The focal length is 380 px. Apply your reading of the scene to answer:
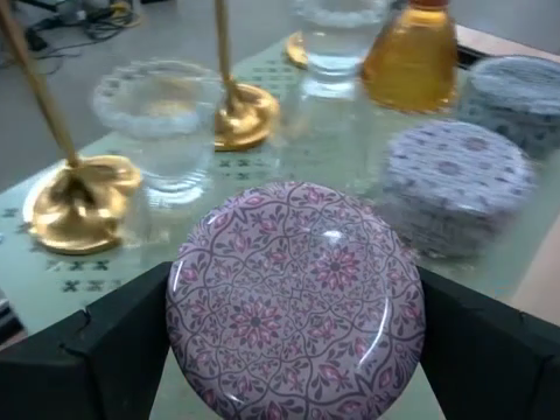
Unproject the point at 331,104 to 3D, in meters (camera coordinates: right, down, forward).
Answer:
(0.035, -0.073, 0.265)

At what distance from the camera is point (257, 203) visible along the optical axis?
0.312 ft

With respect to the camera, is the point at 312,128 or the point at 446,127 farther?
the point at 312,128

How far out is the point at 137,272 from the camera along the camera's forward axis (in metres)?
0.168

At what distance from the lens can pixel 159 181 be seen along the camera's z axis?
19.7 cm

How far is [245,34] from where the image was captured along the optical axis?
8.294 ft

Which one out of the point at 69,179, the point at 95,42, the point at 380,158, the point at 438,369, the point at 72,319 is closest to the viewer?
the point at 72,319

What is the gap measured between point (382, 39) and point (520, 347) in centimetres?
24.2

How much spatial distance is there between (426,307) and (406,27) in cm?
21.8

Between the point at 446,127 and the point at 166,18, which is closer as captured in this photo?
the point at 446,127

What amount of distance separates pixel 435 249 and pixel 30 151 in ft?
6.685

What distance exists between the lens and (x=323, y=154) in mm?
228

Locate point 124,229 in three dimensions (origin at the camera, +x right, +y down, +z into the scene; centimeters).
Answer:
(-7.6, 0.9, 17.9)

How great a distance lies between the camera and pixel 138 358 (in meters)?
0.076

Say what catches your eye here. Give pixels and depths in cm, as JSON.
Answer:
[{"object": "amber jar", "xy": [412, 53], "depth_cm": 25.1}, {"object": "round pink floral-patterned tin", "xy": [295, 298], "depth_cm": 8.5}]

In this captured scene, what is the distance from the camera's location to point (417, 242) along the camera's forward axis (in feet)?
0.579

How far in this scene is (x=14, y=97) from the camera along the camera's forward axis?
2028 millimetres
